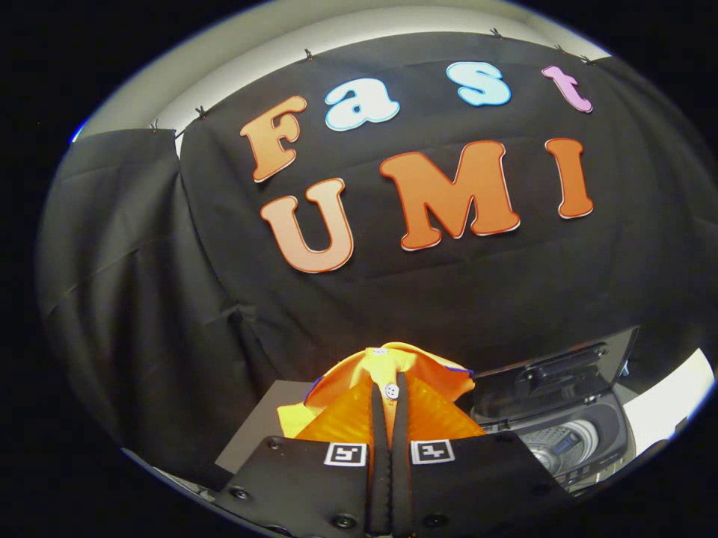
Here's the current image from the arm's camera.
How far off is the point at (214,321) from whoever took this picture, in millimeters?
Estimated at 839 mm.
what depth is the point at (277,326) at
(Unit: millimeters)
Roughly 959 mm.
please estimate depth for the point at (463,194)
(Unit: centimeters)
It's 62.4 cm away.
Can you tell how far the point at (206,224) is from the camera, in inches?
Somewhere near 32.8 in.
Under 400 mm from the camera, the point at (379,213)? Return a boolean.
False
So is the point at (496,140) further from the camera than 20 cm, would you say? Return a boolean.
True
